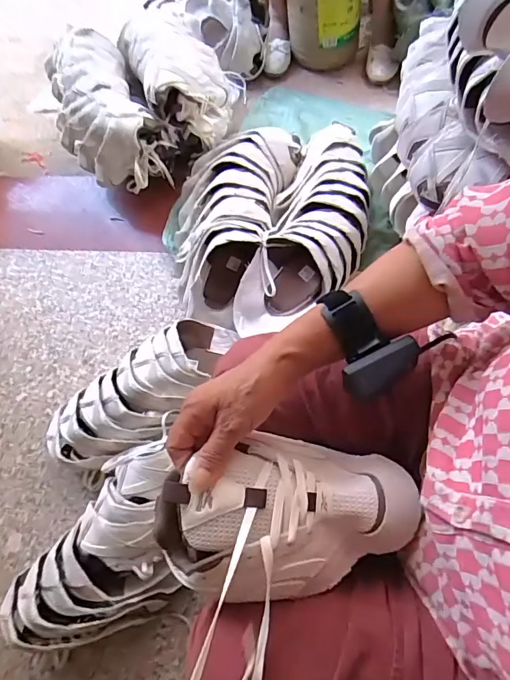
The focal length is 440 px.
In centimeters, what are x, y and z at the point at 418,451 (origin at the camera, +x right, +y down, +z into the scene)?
(15.9, 10.7, 40.8)

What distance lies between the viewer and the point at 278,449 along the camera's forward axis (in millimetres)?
409

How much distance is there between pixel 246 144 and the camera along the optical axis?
944 millimetres

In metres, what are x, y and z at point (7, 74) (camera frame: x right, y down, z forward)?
(-0.839, -0.916, 1.576)

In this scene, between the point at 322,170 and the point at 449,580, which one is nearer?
the point at 449,580

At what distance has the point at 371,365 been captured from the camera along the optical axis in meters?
0.357

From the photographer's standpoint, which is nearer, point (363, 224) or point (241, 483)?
point (241, 483)

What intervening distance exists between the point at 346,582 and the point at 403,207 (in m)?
0.641

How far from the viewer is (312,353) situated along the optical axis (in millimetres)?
364

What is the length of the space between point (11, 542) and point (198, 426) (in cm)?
72.0

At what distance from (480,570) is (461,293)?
20.1cm

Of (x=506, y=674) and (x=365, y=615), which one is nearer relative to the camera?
(x=506, y=674)

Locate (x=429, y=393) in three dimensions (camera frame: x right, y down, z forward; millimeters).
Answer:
(166, 50, 398)

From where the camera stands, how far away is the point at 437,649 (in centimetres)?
34.5

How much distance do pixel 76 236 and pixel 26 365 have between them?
0.330 meters

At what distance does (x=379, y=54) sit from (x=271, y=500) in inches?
54.02

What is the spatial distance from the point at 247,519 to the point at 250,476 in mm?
34

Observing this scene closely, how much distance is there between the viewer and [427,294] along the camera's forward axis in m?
0.361

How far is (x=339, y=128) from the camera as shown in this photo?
37.24 inches

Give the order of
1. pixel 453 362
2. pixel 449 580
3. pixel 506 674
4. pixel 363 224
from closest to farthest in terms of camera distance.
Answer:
pixel 506 674 → pixel 449 580 → pixel 453 362 → pixel 363 224

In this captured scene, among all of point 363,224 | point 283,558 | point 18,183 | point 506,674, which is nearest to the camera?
point 506,674

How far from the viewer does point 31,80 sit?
1456mm

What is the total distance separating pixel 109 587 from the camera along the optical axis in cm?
72.5
